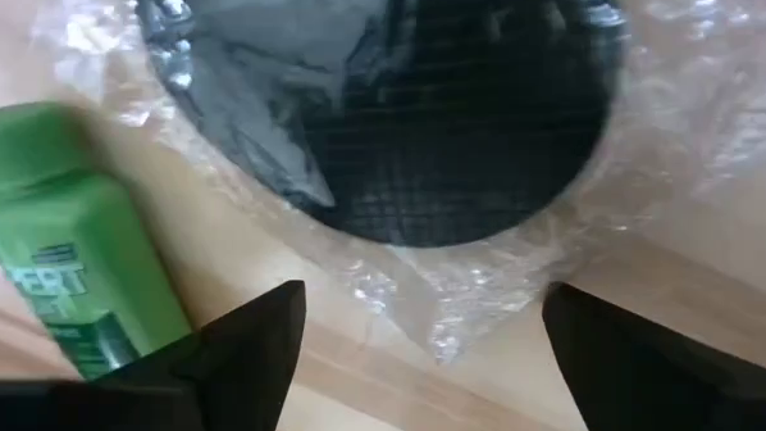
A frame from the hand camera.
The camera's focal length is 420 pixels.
What's the sideways correction so the jaws line up with the cap seen at x=28, y=152? No need to be exact. Say it as you would aloud.
left by ten centimetres

What movement along the gripper's own three axes takes its tips to the bottle seen at x=62, y=231? No need to be exact. Say it as you would aloud.
left by nine centimetres, up by two centimetres, forward by zero centimetres

From the wrist camera's point of view, how high or low is the cap seen at x=28, y=152 relative to the gripper's aim? No need to be exact. Say it as you would aloud.
up by four centimetres

Camera-to-cap seen at x=28, y=152 range? No need to be exact. Say it as you would aloud.
ten centimetres

